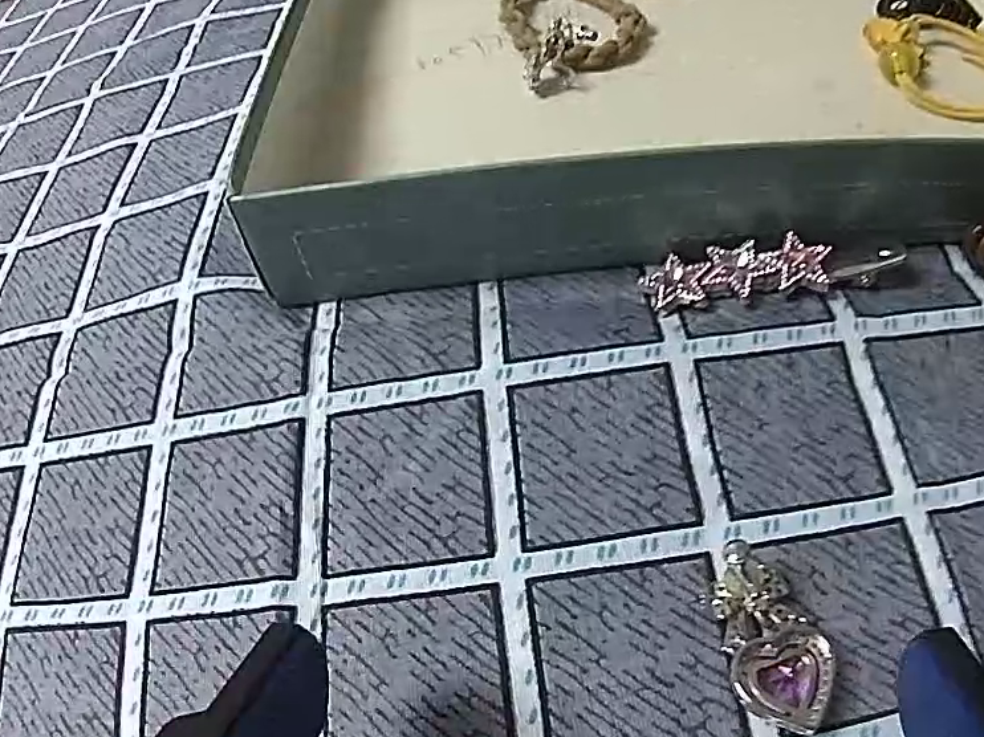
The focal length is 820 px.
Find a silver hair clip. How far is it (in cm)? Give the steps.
Pixel: (780, 656)
Edges: (724, 650), (815, 624)
Size in the image = √((815 - 724)² + (650 - 624)²) = 95 px
Actual size ≈ 1.7 cm
Depth = focal length × actual size / size in the image = 820 × 1.7 / 95 = 14.7 cm
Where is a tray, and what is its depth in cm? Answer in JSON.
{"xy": [374, 113], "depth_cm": 23.1}
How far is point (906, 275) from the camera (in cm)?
19.2
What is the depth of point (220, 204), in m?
0.211
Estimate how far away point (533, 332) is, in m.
0.181
